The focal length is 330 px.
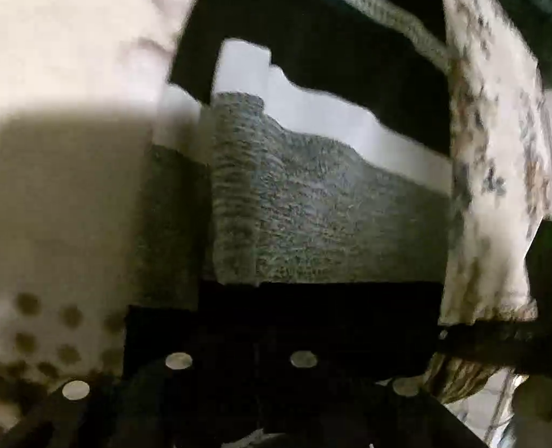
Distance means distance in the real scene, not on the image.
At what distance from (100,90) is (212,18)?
0.072 metres

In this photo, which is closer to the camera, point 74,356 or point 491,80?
point 74,356

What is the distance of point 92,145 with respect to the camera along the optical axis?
0.126 meters

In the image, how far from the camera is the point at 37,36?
0.107m

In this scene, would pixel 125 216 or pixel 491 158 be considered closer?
pixel 125 216

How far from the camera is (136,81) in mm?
136

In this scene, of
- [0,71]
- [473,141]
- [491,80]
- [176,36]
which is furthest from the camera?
[491,80]

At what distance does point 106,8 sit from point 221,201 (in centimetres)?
11.7

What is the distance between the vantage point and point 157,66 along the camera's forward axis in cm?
14.1

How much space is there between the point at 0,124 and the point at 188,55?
97mm

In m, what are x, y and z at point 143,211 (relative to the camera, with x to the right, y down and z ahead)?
(-0.058, -0.005, 0.139)

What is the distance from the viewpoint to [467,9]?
0.396 metres

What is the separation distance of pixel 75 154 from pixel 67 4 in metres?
0.082

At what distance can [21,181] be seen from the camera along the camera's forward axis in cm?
10.9

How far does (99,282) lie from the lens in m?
0.129

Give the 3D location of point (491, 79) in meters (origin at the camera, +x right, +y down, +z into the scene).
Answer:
(0.348, -0.217, 0.404)

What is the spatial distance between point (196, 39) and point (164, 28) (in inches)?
0.72

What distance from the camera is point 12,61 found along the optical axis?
102 millimetres

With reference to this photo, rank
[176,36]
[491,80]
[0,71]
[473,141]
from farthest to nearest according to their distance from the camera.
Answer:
[491,80] > [473,141] > [176,36] > [0,71]

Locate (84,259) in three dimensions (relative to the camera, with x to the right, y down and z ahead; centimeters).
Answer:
(-8.2, 1.6, 12.5)

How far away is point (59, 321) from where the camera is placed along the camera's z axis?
0.118 metres

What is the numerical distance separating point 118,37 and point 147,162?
6.7 centimetres

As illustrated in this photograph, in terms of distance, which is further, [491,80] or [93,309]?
[491,80]
